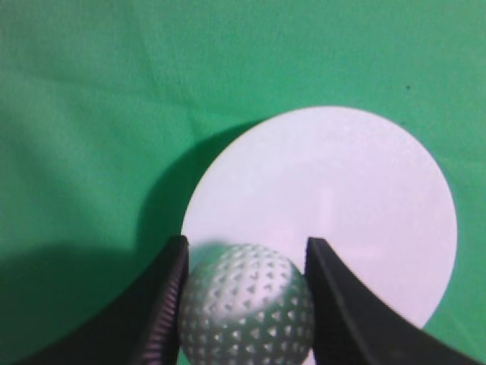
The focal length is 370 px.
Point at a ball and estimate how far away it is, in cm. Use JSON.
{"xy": [247, 308], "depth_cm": 9.1}
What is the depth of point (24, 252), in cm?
18.3
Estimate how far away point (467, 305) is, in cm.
17.2
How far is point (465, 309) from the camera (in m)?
0.172
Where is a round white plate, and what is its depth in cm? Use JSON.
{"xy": [336, 174], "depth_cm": 16.3}
